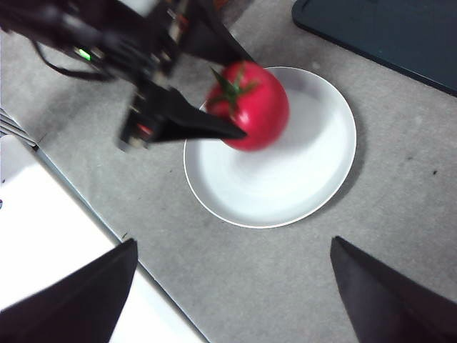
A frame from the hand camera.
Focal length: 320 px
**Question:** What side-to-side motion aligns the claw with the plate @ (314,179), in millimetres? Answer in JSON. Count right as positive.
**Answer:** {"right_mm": 81}

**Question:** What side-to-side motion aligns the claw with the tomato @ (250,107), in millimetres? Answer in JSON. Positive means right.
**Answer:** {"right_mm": 13}

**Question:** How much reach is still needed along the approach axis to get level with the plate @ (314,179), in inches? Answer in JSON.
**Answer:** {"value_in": 7.7}

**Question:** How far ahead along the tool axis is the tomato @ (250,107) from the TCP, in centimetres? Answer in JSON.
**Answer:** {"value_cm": 17.4}

